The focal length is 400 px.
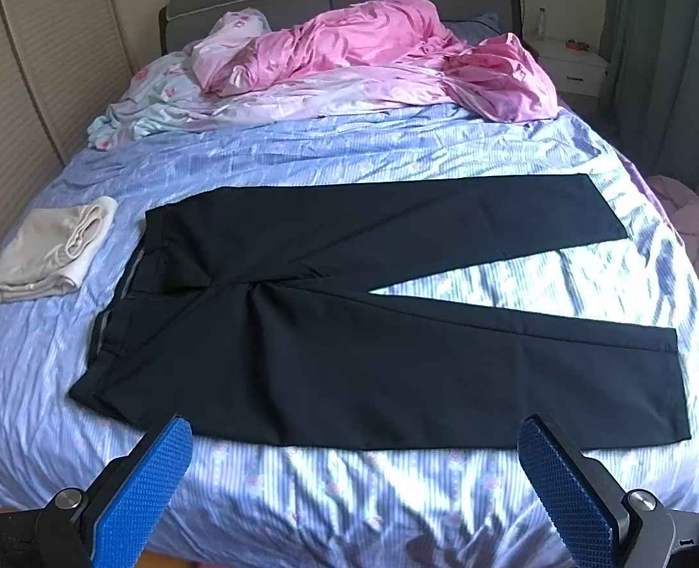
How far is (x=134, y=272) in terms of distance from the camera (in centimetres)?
66.2

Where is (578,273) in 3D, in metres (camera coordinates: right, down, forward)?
(0.383, -0.020, 0.583)

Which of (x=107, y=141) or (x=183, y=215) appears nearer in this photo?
(x=183, y=215)

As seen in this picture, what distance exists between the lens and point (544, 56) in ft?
5.548

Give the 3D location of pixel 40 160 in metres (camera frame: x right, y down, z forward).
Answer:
(-1.527, -0.622, 1.448)

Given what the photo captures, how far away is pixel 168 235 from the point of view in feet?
2.298

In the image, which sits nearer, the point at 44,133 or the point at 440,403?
the point at 440,403

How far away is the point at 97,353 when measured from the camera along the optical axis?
1.825 ft

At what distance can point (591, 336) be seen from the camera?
20.01 inches

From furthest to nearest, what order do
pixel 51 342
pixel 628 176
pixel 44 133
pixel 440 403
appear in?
pixel 44 133 → pixel 628 176 → pixel 51 342 → pixel 440 403

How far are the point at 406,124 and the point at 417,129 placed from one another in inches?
1.58

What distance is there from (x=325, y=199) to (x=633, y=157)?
71.51 inches

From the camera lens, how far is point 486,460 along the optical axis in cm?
44.0

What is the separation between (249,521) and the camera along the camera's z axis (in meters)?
0.454

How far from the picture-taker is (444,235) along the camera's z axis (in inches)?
25.87

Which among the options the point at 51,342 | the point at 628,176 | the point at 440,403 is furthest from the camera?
the point at 628,176

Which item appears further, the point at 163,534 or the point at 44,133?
the point at 44,133

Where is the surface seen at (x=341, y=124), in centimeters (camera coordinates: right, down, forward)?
(-1.9, -38.4, 90.2)

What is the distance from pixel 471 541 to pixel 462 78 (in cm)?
102.7

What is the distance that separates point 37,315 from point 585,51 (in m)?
2.771

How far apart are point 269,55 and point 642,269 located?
3.406 feet

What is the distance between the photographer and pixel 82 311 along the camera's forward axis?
624 millimetres

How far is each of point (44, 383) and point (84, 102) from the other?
193.7 cm
